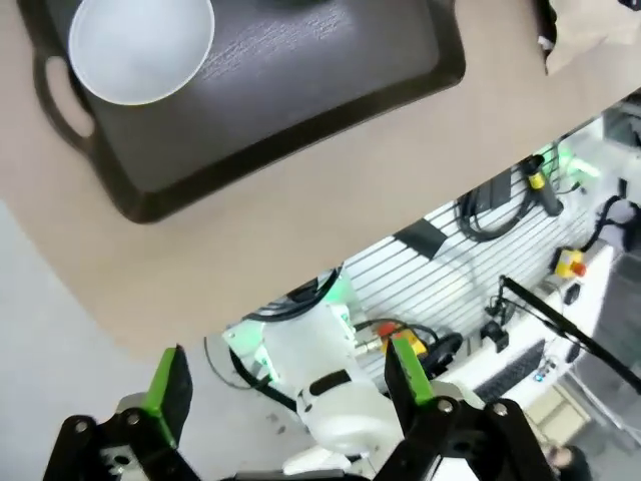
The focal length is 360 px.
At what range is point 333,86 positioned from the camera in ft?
1.112

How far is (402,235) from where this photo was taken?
0.625 metres

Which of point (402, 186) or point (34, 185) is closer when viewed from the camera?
point (34, 185)

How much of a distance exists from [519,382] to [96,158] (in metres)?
1.200

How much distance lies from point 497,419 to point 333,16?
1.155 feet

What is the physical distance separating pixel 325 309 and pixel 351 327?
7.0cm

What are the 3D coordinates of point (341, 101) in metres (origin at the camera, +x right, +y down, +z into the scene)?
(0.029, -0.149, 0.349)

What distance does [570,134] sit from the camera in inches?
26.78

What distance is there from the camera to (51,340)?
1229 millimetres

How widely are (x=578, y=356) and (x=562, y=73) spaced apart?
119.6cm

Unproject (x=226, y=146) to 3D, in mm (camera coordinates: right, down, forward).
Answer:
(-82, -97, 331)

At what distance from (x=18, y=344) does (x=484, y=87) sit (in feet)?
5.899

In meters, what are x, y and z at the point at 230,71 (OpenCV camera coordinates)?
(-0.075, -0.161, 0.300)

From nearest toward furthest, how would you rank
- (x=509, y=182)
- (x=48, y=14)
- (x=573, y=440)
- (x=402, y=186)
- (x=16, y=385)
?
(x=48, y=14) < (x=402, y=186) < (x=509, y=182) < (x=16, y=385) < (x=573, y=440)

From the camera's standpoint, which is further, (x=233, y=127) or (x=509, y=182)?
(x=509, y=182)

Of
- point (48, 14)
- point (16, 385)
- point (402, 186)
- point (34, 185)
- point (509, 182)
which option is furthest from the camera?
point (16, 385)

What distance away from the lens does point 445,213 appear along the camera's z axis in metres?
0.657

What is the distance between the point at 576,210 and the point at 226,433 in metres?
1.948

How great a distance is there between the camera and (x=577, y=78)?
44.8cm

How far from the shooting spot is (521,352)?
914mm

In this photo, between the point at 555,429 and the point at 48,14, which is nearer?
the point at 48,14

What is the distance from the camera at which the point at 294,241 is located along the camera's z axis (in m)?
0.407

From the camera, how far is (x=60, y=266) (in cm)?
32.4
